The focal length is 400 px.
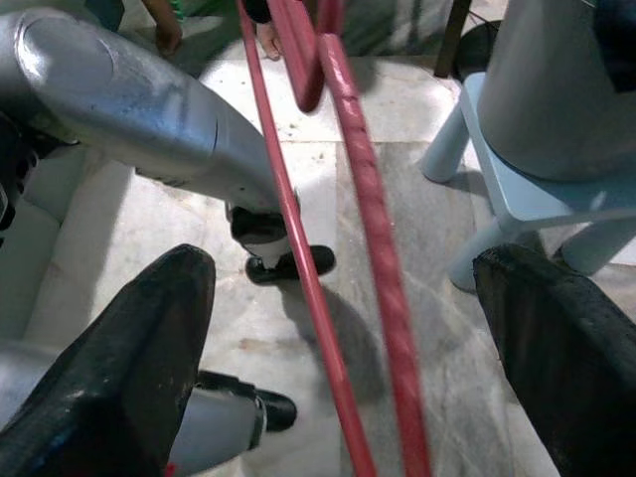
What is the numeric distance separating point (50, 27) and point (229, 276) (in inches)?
25.29

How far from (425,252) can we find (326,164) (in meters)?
0.308

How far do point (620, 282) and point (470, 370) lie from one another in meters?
0.366

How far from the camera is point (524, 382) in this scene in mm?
83

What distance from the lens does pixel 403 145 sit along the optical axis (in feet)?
3.138

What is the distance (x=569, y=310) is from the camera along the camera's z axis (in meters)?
0.067

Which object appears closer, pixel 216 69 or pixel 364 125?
pixel 364 125

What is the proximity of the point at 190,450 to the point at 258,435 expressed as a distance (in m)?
0.151

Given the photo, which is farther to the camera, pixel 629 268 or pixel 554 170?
pixel 629 268

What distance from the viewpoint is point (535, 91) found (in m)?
0.500

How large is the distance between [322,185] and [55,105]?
27.72 inches

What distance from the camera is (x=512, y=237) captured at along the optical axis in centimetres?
63.8

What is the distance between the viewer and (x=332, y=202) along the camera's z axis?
0.906 m

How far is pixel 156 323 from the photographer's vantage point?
0.220 feet

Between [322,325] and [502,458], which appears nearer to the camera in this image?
[322,325]

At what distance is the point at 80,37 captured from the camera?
0.252 metres

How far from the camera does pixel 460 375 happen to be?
0.754m

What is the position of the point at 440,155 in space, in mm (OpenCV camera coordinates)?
(260, -167, 841)

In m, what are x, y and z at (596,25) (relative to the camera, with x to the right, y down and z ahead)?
(0.234, -0.176, 0.334)

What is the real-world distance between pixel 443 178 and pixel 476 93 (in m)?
0.238

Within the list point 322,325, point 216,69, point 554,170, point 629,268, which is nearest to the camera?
point 322,325

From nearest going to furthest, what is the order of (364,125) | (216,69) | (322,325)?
(364,125) → (322,325) → (216,69)

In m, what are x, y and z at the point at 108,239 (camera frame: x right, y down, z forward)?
(-0.474, 0.011, 0.910)
